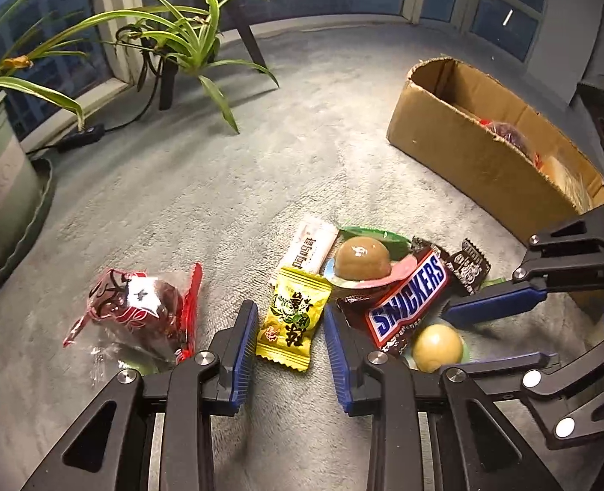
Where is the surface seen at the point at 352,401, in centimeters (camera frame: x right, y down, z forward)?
(1.5, 4.6, 6.7)

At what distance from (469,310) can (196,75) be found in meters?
0.266

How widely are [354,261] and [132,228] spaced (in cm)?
14.0

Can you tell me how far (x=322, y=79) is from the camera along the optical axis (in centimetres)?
26.4

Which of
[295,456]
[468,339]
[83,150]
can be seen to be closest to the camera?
[295,456]

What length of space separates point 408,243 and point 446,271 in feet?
0.090

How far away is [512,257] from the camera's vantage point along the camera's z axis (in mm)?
154

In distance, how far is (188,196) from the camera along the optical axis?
0.164 meters

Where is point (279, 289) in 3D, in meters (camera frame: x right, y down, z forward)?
(-0.011, 0.021, 0.127)

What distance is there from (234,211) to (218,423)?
0.121 meters

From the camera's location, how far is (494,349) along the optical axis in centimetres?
12.1

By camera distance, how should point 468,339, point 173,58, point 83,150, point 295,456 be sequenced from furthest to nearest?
point 83,150, point 173,58, point 468,339, point 295,456

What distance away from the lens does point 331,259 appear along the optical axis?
14.5cm

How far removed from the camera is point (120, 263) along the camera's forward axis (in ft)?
0.443

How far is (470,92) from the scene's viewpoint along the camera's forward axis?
0.230 metres

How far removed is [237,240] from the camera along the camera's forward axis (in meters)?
0.149

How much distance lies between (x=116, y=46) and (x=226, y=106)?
0.225 m

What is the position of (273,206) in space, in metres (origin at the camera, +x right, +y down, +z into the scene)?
(-0.018, -0.024, 0.162)

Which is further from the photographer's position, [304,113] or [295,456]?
[304,113]

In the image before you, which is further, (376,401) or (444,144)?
(444,144)

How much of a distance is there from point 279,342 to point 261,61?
0.302m

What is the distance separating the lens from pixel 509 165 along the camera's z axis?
0.129 metres

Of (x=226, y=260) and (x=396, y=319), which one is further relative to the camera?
(x=226, y=260)
